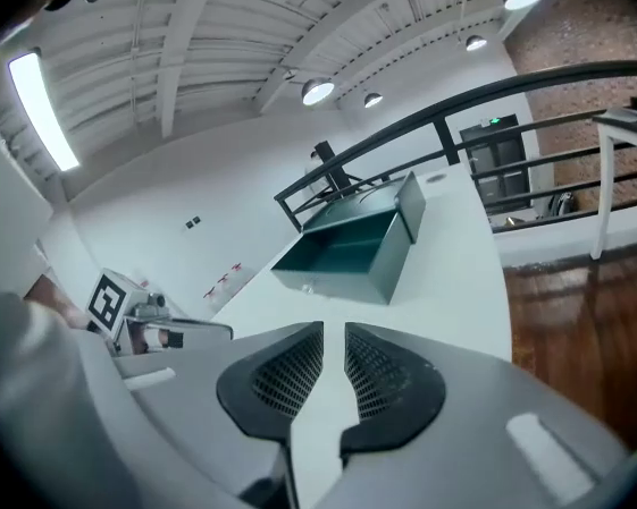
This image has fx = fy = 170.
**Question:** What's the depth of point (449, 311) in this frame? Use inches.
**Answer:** 5.3 in.

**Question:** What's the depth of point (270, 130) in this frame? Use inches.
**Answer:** 113.6 in.

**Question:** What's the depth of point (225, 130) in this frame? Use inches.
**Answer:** 94.1 in.

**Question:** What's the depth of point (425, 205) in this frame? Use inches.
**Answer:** 12.0 in.

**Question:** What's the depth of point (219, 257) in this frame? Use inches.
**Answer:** 91.7 in.

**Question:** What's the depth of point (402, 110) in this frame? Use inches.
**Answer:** 129.3 in.

